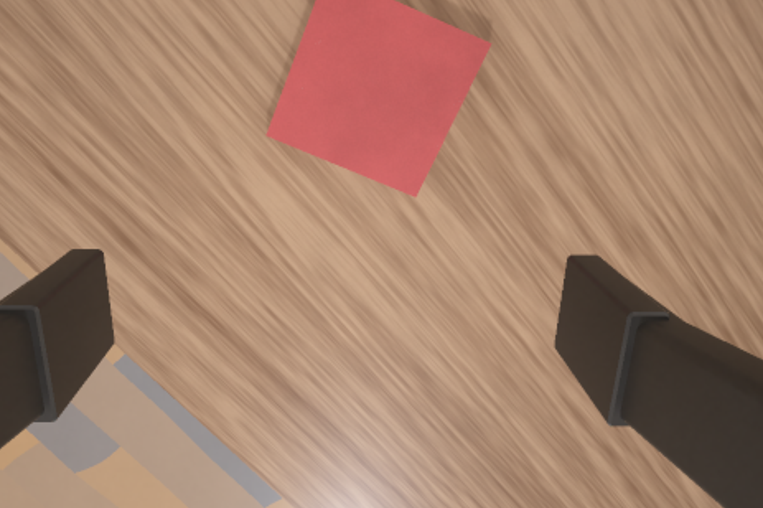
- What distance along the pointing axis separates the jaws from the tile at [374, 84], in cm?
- 7.7 centimeters
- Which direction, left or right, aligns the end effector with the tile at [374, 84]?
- right
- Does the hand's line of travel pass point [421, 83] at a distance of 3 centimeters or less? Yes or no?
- no
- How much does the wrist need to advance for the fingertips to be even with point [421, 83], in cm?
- 7.6 centimeters
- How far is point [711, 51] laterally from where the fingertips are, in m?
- right by 0.129 meters
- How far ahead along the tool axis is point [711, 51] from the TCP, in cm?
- 7.3 centimeters
